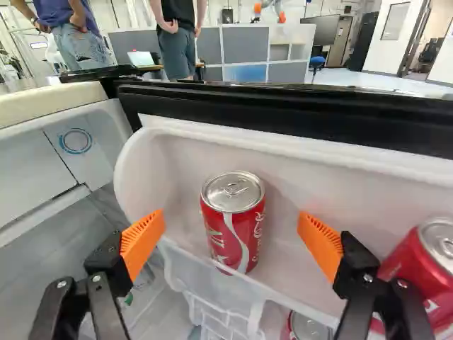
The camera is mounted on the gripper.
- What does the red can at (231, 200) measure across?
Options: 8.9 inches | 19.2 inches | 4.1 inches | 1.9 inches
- 1.9 inches
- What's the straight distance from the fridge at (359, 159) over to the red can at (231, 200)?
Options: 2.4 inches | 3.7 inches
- 3.7 inches
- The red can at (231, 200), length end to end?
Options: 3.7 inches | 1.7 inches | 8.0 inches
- 3.7 inches
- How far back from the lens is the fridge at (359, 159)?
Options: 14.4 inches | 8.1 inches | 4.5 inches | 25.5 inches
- 4.5 inches
